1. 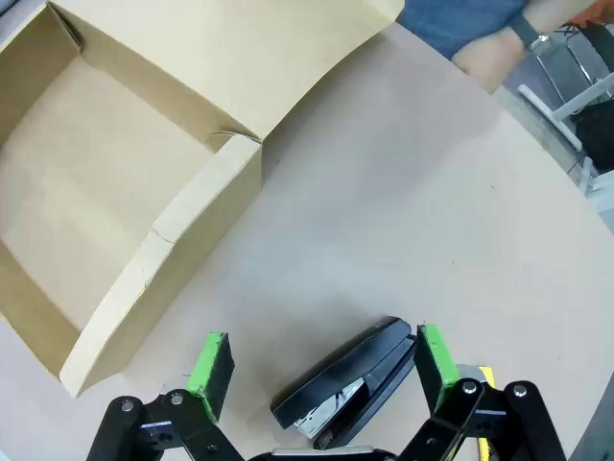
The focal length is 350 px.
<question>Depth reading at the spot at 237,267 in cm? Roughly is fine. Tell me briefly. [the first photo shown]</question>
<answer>Looks like 26 centimeters.</answer>
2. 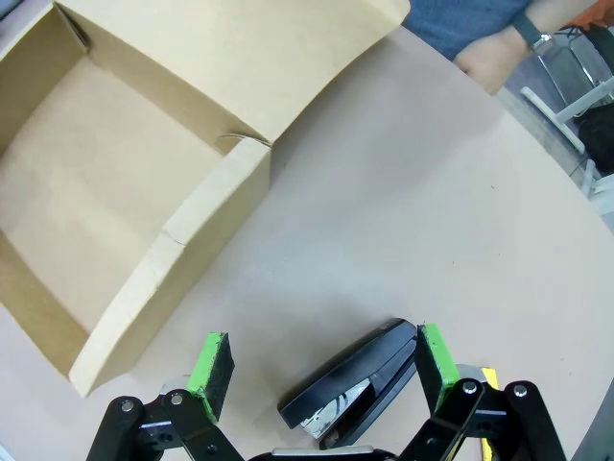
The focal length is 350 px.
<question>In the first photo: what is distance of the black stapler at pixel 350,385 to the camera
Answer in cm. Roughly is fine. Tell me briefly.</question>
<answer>Close to 23 centimeters.</answer>
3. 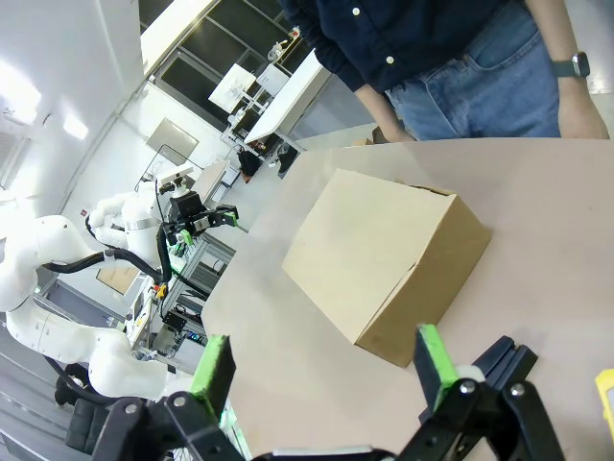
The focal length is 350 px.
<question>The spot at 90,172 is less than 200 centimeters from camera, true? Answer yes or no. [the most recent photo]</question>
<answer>No.</answer>
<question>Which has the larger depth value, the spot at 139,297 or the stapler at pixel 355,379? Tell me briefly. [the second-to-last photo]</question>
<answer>I'd go with the stapler at pixel 355,379.</answer>
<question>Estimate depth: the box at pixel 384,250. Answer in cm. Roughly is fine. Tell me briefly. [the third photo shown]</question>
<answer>Looks like 37 centimeters.</answer>
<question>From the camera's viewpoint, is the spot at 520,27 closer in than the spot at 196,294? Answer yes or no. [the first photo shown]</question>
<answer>No.</answer>
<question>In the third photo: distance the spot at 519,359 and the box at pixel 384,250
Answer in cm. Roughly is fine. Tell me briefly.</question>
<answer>Just about 19 centimeters.</answer>
